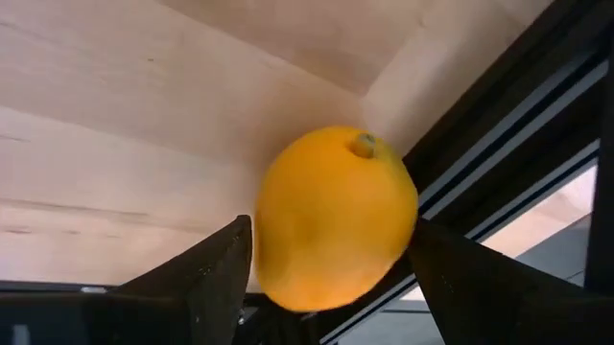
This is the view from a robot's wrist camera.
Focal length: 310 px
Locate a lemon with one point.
335,220

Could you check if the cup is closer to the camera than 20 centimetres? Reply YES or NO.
not in the image

